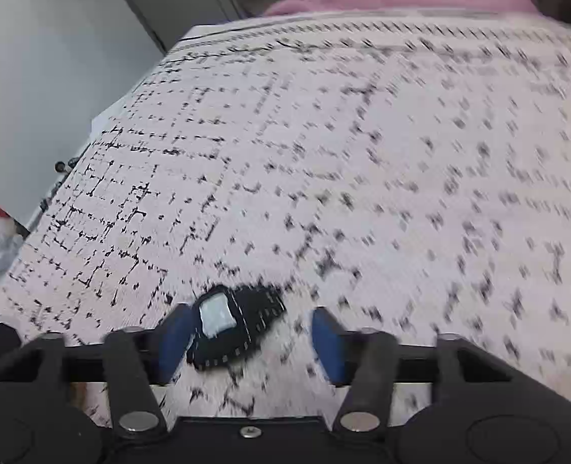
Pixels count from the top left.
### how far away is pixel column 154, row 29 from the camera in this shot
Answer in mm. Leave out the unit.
1302

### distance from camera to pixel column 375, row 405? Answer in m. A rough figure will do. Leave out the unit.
0.06

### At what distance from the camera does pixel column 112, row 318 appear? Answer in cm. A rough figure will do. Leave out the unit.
27

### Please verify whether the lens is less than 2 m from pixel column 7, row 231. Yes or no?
Yes

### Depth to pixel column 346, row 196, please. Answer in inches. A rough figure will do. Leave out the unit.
10

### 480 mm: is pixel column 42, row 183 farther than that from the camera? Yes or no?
Yes

